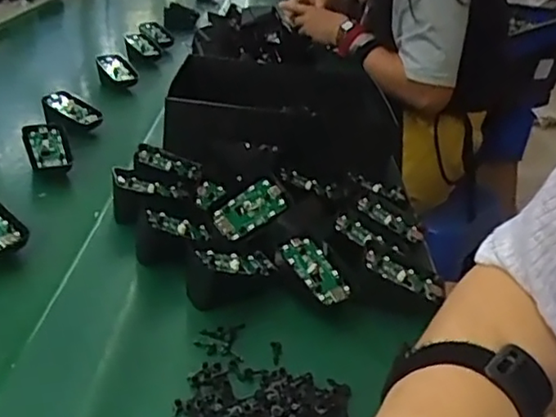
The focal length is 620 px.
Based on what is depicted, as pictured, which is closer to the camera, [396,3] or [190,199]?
[190,199]

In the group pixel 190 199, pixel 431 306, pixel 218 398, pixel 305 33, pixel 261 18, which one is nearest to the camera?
pixel 218 398

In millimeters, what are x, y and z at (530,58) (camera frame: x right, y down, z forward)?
(593, -353, 1486)

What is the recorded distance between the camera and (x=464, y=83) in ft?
3.442

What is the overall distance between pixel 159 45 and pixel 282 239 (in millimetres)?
637

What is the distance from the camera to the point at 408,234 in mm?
549

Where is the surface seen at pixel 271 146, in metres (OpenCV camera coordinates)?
(-0.006, -0.061, 0.609)

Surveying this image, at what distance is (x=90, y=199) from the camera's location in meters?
0.609

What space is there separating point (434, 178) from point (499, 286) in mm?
867

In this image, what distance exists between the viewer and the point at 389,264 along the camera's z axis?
484 mm

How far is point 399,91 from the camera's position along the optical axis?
3.468 feet

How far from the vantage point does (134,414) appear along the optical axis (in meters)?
0.362

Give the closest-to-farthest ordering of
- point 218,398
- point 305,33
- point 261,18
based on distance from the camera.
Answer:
point 218,398 → point 261,18 → point 305,33

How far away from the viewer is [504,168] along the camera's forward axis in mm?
1536

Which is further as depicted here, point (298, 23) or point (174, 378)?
point (298, 23)

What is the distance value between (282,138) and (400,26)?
18.64 inches

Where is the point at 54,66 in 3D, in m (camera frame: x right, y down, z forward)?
(-0.404, -0.256, 1.107)

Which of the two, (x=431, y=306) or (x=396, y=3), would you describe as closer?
(x=431, y=306)

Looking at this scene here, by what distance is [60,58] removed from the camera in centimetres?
112.2

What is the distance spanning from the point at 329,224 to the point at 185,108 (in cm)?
17.8

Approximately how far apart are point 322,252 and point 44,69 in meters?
0.804

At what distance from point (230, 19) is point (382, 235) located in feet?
2.011

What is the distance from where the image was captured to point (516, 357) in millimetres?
301
